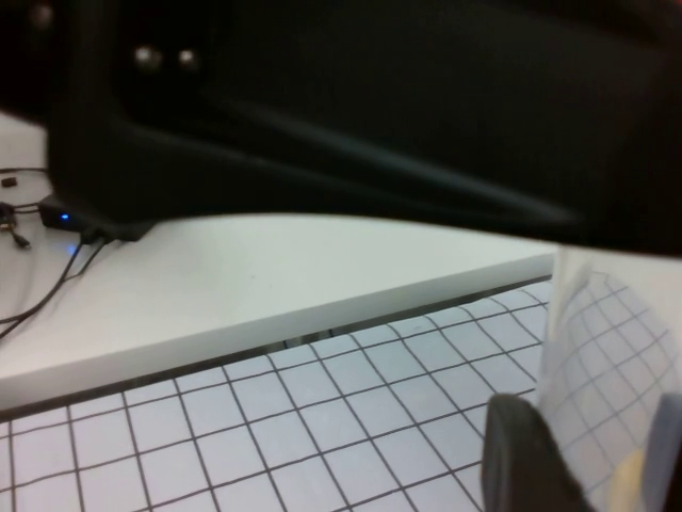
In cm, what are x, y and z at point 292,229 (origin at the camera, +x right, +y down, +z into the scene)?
(-4.4, -3.7, 71.5)

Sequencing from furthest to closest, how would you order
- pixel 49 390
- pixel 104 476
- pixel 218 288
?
pixel 218 288
pixel 49 390
pixel 104 476

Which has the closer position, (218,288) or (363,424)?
(363,424)

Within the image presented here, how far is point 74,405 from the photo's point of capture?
488 millimetres

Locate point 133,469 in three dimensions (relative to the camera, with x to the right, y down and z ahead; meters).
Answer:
(-0.134, 0.140, 0.439)

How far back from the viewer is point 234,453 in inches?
17.89

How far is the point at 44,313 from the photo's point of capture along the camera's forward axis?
0.57m

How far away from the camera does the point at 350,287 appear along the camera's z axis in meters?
0.62

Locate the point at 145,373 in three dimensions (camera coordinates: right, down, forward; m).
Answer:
(-0.155, 0.092, 0.538)

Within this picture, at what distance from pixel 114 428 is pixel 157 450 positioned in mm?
40

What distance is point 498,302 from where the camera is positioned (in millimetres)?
625

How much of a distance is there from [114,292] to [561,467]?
1.844 ft

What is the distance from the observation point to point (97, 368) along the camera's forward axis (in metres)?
0.53

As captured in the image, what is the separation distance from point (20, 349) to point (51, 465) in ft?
0.42

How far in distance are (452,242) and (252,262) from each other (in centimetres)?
22.1

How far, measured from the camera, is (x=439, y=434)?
478 millimetres

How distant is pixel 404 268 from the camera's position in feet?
2.16

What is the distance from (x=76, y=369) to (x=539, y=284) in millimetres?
441

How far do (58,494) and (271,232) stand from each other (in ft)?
1.18

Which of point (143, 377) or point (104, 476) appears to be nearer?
point (104, 476)

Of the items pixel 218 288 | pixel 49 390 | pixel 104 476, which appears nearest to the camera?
pixel 104 476

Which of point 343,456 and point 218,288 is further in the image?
point 218,288

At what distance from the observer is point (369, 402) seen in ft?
1.65
